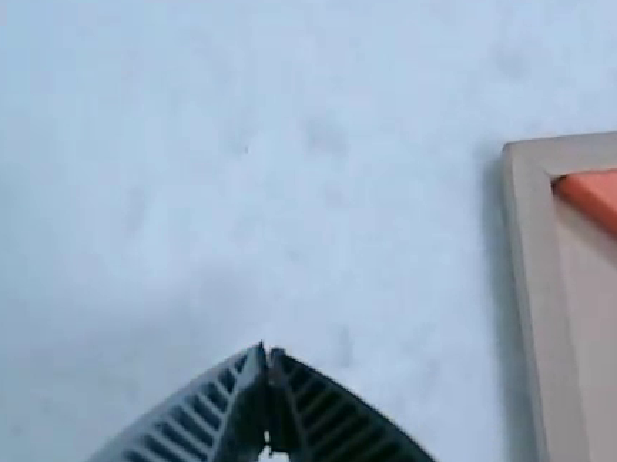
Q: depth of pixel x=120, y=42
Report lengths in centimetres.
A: Around 17.6 cm.
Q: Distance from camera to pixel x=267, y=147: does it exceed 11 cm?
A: Yes.
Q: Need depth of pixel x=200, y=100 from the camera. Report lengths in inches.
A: Around 6.7 in.
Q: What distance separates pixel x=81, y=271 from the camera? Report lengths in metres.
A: Around 0.165 m.
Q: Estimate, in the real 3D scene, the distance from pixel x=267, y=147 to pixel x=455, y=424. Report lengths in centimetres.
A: Around 8.3 cm.
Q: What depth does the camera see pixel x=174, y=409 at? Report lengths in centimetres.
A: Around 10.5 cm.
